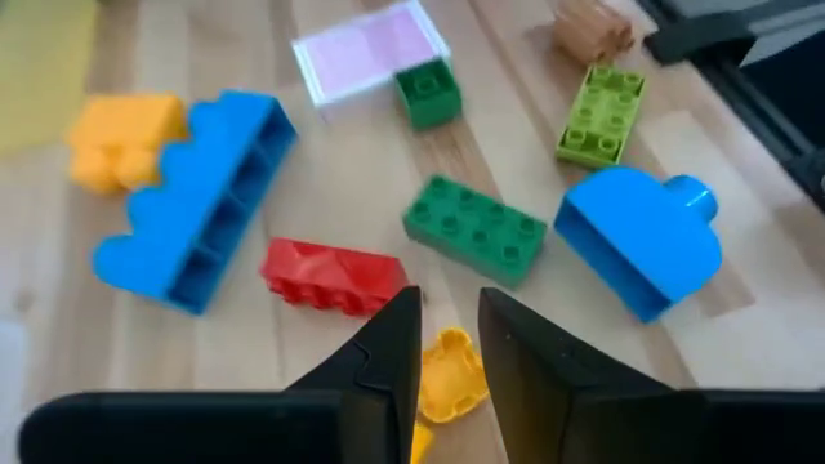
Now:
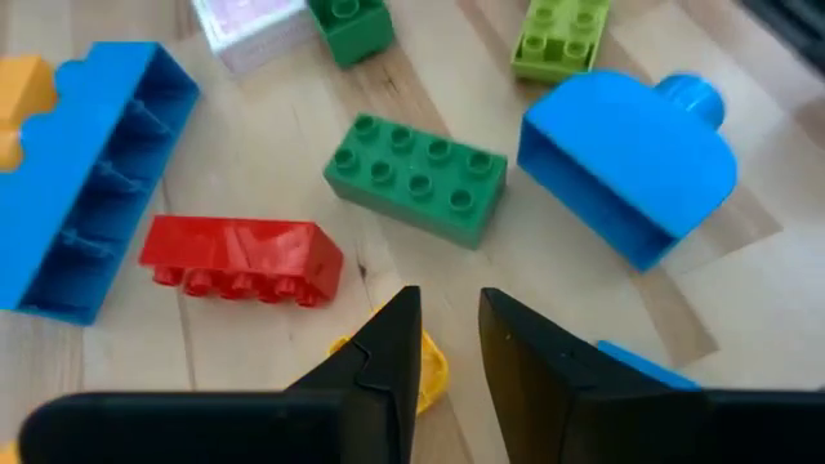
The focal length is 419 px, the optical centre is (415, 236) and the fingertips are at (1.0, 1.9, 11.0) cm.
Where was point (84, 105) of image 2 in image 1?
[215, 142]
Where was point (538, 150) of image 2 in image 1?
[571, 221]
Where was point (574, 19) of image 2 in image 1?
[608, 120]
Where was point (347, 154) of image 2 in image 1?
[424, 206]
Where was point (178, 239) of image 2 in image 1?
[292, 258]
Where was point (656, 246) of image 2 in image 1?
[658, 306]
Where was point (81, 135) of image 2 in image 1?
[213, 167]
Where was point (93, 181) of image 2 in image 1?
[219, 204]
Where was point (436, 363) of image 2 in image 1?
[480, 378]
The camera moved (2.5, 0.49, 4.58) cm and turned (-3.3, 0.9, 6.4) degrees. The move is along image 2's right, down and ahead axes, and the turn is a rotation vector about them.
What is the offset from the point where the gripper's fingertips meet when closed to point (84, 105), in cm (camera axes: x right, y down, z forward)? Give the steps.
Match in image 1: (215, 142)
Lens distortion: small
With the camera's turn undone = (215, 142) rotated by (3.3, -0.9, -6.4) degrees = (193, 139)
Disparity in x = 193 - 84 = 109 px
Pixels from centre = 193 - 415 = -222 px
Depth = (focal length × move right - pixels from centre × move ahead) / disparity = (419 × 2.5 - (-222) × 4.58) / 109 = (1047.5 - (-1016.76)) / 109 = 2064.26 / 109 = 18.9 cm
Right of the camera ≈ -15.1 cm
Down from the camera ≈ -6.0 cm
Offset = (right, down, depth) - fingertips = (-15.1, -6.0, 18.9) - (1.0, 1.9, 11.0) = (-16.1, -7.9, 7.9) cm
Between the fingers? no
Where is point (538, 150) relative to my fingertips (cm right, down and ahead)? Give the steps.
Match in image 1: (571, 221)
Lens distortion: small
With the camera's turn undone = (571, 221) rotated by (3.3, -0.9, -6.4) degrees = (560, 180)
Disparity in y = 180 - 150 = 30 px
Pixels from centre = 180 - 236 = -56 px
Depth = (focal length × move down - pixels from centre × move ahead) / disparity = (419 × 0.49 - (-56) × 4.58) / 30 = (205.31 - (-256.48)) / 30 = 461.79 / 30 = 15.4 cm
Right of the camera = (x - centre x) × depth / focal length = (538 - 415) × 15.4 / 419 = 4.5 cm
Down from the camera = (y - centre y) × depth / focal length = (150 - 236) × 15.4 / 419 = -3.2 cm
Offset = (right, down, depth) - fingertips = (4.5, -3.2, 15.4) - (1.0, 1.9, 11.0) = (3.5, -5.1, 4.4) cm
Between the fingers? no
